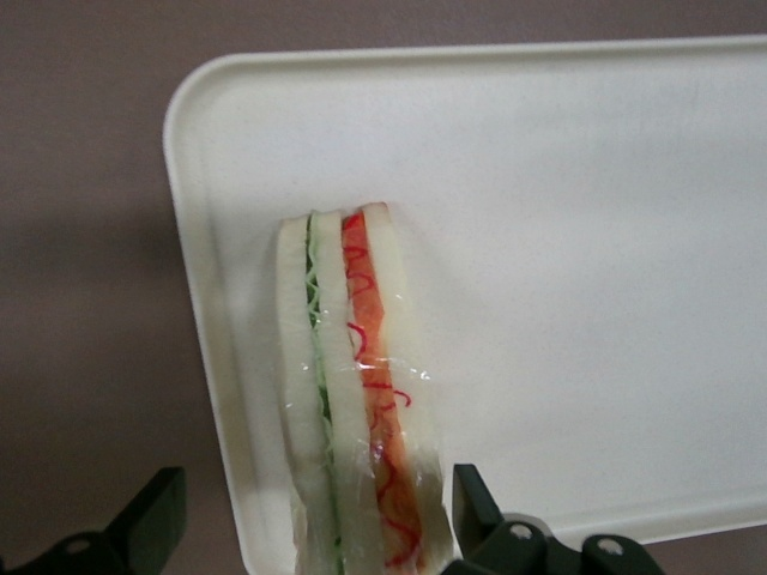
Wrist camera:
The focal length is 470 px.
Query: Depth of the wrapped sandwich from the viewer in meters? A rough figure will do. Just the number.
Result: 0.14
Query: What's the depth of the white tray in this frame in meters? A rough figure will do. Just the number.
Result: 0.22
